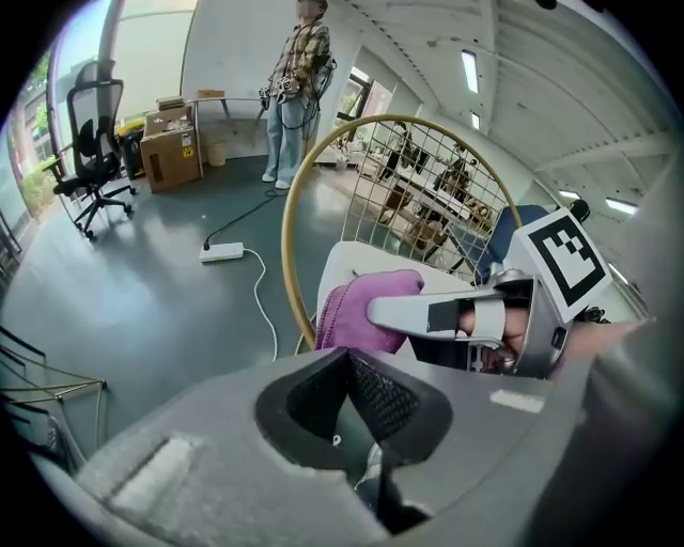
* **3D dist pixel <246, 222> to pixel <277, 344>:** 76 cm
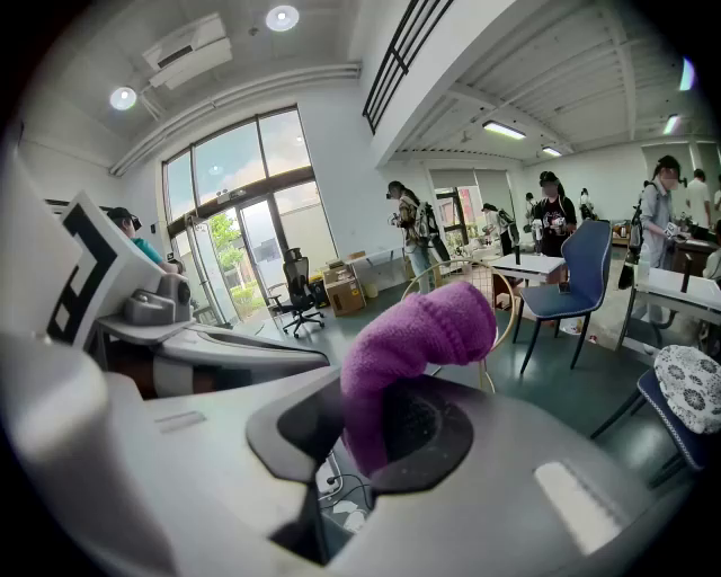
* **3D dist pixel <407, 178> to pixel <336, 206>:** 158 cm
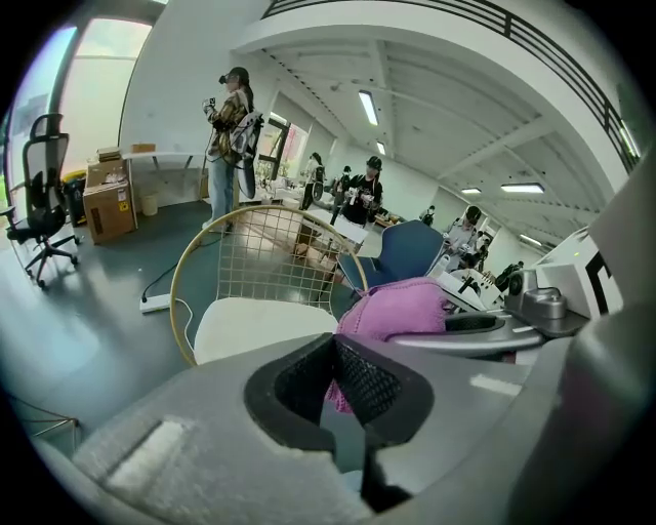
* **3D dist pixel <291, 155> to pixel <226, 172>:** 324 cm
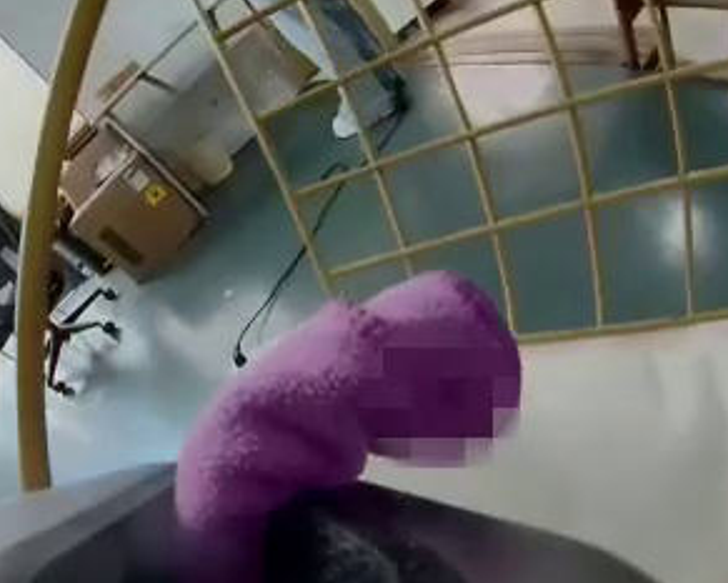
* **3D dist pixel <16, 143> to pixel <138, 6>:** 124 cm
